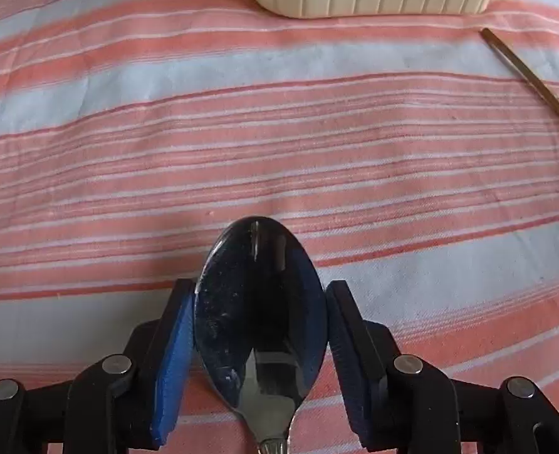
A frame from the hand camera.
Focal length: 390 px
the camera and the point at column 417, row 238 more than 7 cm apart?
yes
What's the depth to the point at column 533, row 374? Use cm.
roughly 11.5 cm
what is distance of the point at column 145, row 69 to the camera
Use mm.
roughly 164 mm
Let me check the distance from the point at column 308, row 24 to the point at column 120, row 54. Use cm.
roughly 9.8 cm
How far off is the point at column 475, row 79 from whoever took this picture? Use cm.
roughly 17.1 cm
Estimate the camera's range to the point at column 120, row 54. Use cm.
roughly 16.7 cm
